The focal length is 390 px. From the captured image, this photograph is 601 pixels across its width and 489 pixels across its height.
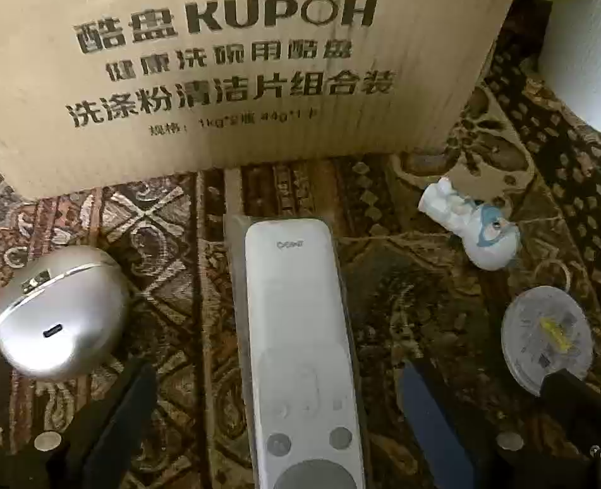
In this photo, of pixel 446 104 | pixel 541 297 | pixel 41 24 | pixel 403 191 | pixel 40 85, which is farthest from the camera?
pixel 403 191

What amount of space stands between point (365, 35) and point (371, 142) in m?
0.066

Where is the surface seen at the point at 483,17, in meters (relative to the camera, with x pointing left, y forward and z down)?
(-0.074, 0.123, -0.090)

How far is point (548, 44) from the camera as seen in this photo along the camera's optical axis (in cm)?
25.1

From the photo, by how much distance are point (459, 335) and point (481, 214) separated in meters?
0.054

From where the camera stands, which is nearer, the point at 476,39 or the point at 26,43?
the point at 26,43

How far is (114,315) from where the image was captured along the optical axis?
133 millimetres

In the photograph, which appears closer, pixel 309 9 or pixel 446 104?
pixel 309 9

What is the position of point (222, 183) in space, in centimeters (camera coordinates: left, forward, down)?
(3.8, 18.7, -3.0)

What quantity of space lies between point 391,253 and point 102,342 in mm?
127

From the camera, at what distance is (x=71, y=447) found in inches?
2.52

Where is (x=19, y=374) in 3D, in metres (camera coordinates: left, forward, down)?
(0.124, 0.132, 0.057)

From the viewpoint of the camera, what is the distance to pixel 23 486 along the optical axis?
50 millimetres

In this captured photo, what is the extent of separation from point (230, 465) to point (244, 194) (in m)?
0.121

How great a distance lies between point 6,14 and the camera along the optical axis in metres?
0.082

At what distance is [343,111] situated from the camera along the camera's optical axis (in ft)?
0.540

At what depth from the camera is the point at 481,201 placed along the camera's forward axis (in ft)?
0.636

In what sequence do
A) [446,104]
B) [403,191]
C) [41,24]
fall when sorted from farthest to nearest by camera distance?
1. [403,191]
2. [446,104]
3. [41,24]

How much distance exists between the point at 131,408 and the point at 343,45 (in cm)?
13.8

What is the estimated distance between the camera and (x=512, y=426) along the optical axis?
0.137m

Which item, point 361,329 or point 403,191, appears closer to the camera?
point 361,329

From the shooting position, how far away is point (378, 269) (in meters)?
0.169

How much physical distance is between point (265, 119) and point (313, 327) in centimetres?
8.9
